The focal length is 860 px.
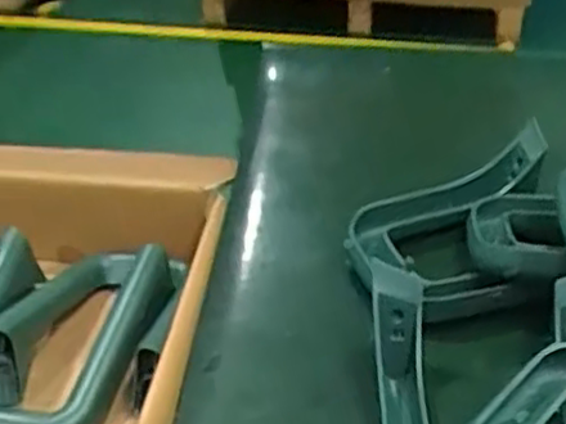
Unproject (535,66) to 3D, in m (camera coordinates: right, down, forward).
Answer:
(0.243, -0.141, 0.824)

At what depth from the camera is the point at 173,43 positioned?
2.718 m

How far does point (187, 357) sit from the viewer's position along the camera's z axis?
0.505 metres

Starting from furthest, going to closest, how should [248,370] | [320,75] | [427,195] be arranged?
[320,75]
[427,195]
[248,370]

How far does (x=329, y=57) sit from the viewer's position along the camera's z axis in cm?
79.6

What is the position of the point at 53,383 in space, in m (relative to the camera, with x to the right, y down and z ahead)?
(-0.152, 0.115, 0.586)

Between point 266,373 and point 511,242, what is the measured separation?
161 mm

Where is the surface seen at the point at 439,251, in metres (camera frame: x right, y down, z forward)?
(0.107, 0.027, 0.584)

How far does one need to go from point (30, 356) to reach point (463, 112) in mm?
471

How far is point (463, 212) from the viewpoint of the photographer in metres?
0.581

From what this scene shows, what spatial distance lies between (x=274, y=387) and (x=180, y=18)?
220.5 centimetres

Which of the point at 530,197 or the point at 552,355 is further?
the point at 530,197

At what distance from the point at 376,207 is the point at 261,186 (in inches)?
4.38

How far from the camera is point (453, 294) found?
49.5 cm

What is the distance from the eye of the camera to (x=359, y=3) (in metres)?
2.545

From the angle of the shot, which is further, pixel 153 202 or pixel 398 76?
pixel 398 76

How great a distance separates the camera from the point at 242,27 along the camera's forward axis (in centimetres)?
259.9

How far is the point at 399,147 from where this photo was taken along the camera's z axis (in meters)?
0.833

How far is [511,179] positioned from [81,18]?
2209 millimetres

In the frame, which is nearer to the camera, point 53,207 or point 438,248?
point 438,248

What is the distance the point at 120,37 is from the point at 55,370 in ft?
7.706

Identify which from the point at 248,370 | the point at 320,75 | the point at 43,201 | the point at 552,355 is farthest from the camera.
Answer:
the point at 320,75

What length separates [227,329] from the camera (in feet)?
1.681
